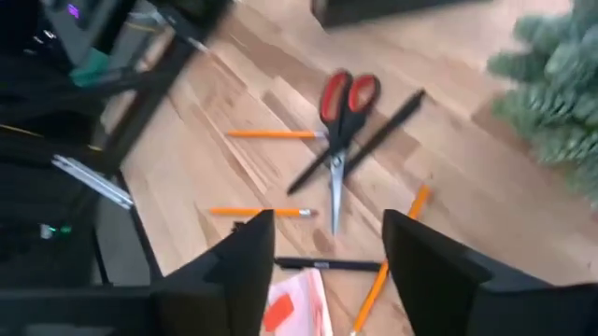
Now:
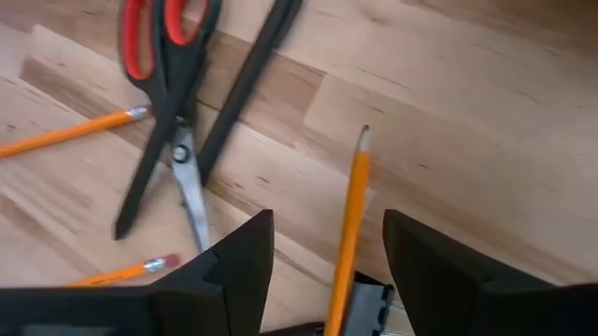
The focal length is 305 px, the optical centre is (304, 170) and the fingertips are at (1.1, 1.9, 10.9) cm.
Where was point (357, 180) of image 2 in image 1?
[419, 199]
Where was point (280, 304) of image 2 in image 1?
[361, 247]
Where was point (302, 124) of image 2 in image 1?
[402, 165]
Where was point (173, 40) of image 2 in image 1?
[349, 106]
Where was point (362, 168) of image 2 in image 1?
[423, 194]
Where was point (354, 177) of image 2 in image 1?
[417, 197]
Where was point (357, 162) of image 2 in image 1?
[421, 190]
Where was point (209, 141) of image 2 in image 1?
[352, 160]
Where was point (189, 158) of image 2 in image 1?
[340, 165]
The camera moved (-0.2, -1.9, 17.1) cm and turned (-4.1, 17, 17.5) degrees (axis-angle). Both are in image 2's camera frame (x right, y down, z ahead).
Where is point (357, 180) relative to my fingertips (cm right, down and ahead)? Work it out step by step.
Same point in image 1: (419, 199)
Lens distortion: small, but the parallax is too slight for a reliable depth
Estimated depth ~ 14.4 cm
Right of the camera = (x - centre x) * depth / focal length = (357 - 304) * 14.4 / 305 = 2.5 cm
Down from the camera = (y - centre y) * depth / focal length = (180 - 170) * 14.4 / 305 = 0.5 cm
From the fingertips = (right, down, depth) - fingertips = (2.5, 0.5, 14.4) - (1.1, 1.9, 10.9) = (1.4, -1.4, 3.5) cm
If I closed now, would that point be between the fingertips? no
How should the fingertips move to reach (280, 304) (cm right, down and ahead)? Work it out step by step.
Same point in image 1: (361, 247)
Lens distortion: small
Corrected for the turn = (361, 247) rotated by (4.1, -17, -17.5) degrees = (287, 217)
Disparity in y = 217 - 304 = -87 px
Pixels from centre = 217 - 170 = 47 px
Depth = (focal length * move down - pixels from centre * move ahead) / disparity = (305 * (-1.9) - 47 * 17.1) / (-87) = (-579.5 - 803.7) / (-87) = -1383.2 / (-87) = 15.9 cm
Right of the camera = (x - centre x) * depth / focal length = (280 - 304) * 15.9 / 305 = -1.3 cm
Down from the camera = (y - centre y) * depth / focal length = (304 - 170) * 15.9 / 305 = 7.0 cm
From the fingertips = (right, down, depth) - fingertips = (-1.3, 7.0, 15.9) - (1.1, 1.9, 10.9) = (-2.4, 5.1, 5.0) cm
If I closed now, would that point be between the fingertips? no
